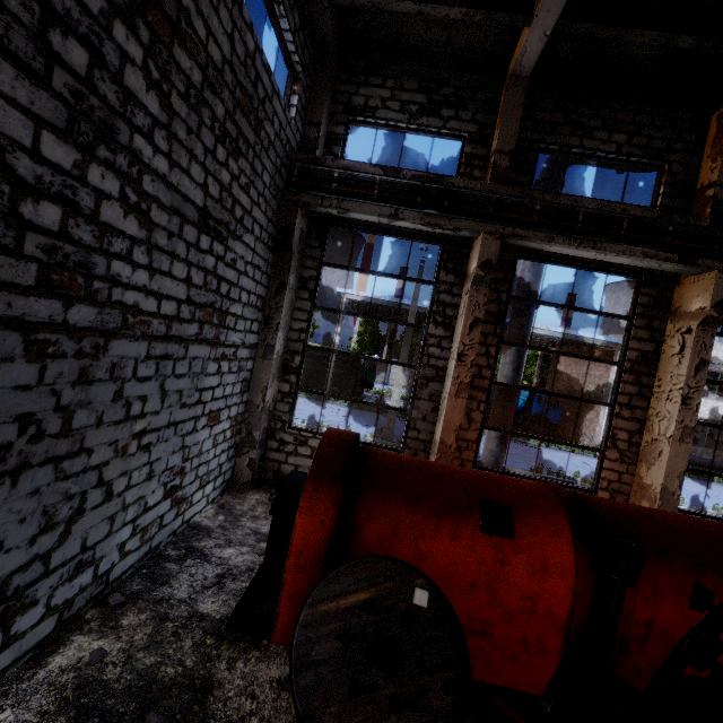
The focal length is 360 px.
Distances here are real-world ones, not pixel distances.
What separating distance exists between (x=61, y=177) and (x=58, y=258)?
64 cm

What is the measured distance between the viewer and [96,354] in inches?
144

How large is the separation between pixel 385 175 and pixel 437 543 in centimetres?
696

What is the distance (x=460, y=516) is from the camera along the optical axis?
4414 mm

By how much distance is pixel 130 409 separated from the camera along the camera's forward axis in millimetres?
4316

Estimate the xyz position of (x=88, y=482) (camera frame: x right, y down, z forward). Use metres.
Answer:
(-2.93, 1.31, 3.89)

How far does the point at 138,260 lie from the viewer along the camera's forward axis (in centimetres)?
397

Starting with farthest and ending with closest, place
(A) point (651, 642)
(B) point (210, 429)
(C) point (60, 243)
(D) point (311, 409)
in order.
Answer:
(D) point (311, 409) → (B) point (210, 429) → (A) point (651, 642) → (C) point (60, 243)

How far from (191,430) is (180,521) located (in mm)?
1601

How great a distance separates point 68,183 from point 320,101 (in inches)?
273

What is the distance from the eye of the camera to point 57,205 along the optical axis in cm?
296

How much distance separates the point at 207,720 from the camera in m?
3.34

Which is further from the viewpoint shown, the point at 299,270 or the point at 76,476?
the point at 299,270

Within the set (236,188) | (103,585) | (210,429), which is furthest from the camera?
(210,429)

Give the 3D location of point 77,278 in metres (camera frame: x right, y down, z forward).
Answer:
(-2.57, -0.75, 3.28)

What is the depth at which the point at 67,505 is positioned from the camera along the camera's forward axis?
12.0 feet

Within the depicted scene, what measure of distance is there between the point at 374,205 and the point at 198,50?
4043mm

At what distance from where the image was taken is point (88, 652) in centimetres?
373

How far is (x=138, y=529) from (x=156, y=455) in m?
1.01

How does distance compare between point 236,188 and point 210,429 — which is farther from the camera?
point 210,429

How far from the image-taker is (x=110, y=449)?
411cm

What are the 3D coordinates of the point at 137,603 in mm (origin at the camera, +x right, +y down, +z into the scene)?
(-2767, 2990, 4461)

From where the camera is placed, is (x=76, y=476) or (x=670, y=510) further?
(x=670, y=510)
